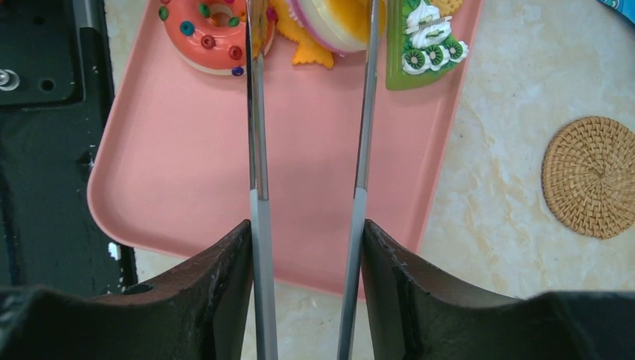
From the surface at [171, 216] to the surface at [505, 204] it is 24.9 centimetres.
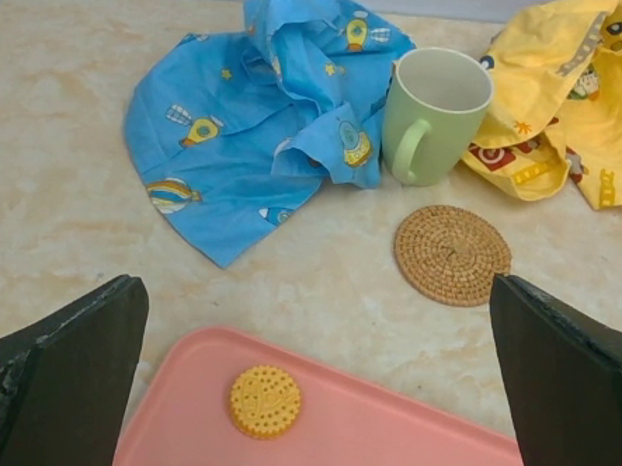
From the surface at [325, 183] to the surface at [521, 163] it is 18.7 centimetres.
